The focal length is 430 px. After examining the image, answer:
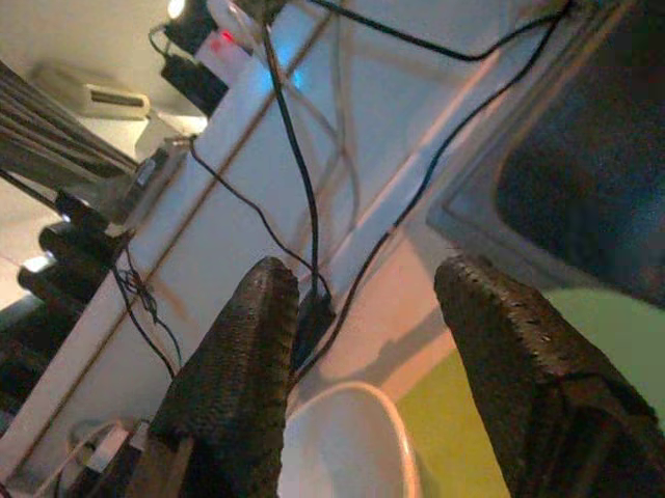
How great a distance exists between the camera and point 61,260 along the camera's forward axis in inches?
20.87

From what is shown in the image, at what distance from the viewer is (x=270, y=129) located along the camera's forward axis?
17.29 inches

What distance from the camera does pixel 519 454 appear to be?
0.07m

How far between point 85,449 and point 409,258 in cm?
48.2

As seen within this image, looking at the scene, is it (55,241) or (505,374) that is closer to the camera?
(505,374)

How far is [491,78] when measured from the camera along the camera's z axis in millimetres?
444

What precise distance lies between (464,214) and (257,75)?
0.24 metres

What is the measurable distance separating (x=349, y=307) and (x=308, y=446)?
9.02 inches

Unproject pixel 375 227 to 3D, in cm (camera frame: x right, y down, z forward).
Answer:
(4.5, -2.6, 48.2)

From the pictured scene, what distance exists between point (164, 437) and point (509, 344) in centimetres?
5.5

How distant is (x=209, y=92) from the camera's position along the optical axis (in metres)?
0.47

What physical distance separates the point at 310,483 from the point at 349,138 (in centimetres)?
34.0

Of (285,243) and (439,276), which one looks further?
(285,243)

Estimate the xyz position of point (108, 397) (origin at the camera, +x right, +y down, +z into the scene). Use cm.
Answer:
(-29.4, 19.1, 53.9)

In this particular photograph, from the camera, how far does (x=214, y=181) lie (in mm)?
444

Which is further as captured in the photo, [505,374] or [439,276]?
[439,276]

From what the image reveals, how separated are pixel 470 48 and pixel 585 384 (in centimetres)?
45.0

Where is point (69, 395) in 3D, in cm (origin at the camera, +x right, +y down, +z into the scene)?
(-34.1, 18.6, 53.2)

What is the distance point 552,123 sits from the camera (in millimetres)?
389

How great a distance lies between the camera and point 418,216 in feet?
1.46

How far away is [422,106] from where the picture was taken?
45.2 cm

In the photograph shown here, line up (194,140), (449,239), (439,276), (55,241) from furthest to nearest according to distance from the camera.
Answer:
1. (55,241)
2. (194,140)
3. (449,239)
4. (439,276)

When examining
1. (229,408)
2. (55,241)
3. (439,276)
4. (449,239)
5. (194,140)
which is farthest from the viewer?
(55,241)
